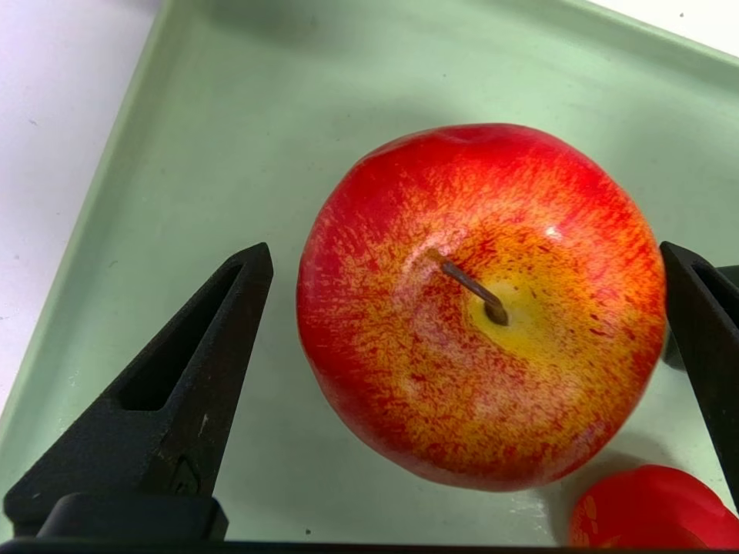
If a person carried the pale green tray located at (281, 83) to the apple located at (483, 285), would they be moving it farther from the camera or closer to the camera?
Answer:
Closer.
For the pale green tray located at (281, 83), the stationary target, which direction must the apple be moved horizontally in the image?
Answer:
Left.
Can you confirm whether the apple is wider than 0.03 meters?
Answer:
Yes.
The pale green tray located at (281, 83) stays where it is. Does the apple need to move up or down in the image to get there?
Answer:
Up.
